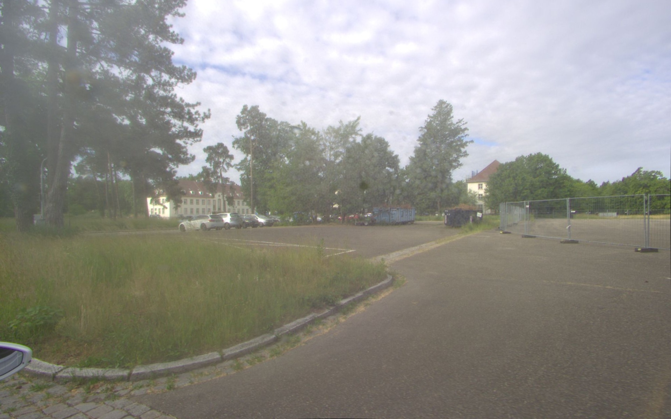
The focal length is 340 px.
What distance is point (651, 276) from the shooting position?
8.01 m

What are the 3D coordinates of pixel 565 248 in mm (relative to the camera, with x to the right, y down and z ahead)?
(9350, 1260, 13977)

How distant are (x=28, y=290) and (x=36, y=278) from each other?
557 millimetres

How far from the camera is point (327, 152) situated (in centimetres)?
3221

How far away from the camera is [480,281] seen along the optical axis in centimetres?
748

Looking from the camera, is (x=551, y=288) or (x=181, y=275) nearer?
(x=181, y=275)

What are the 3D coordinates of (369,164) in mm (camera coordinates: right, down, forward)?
(3177, -4605, 32238)

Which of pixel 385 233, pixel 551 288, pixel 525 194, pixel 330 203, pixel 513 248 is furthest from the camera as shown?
pixel 525 194

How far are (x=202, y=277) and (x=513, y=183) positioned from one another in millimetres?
75255

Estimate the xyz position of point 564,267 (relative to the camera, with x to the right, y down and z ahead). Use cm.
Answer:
(614, 134, 922)

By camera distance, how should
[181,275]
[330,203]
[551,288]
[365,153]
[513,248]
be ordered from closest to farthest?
[181,275] < [551,288] < [513,248] < [365,153] < [330,203]

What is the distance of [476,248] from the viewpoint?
1400 cm

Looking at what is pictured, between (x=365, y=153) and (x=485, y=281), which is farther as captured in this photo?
(x=365, y=153)

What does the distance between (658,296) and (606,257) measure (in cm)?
589

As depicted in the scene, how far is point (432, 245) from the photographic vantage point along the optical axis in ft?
53.1

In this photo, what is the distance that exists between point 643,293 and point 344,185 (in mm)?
25554

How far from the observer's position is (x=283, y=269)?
6.80m

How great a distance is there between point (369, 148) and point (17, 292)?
3004 cm

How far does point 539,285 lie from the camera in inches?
276

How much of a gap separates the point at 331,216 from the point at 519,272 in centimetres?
2595

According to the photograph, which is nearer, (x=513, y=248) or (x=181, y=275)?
(x=181, y=275)

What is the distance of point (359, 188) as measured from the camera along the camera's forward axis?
34.3m

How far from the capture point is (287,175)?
1420 inches
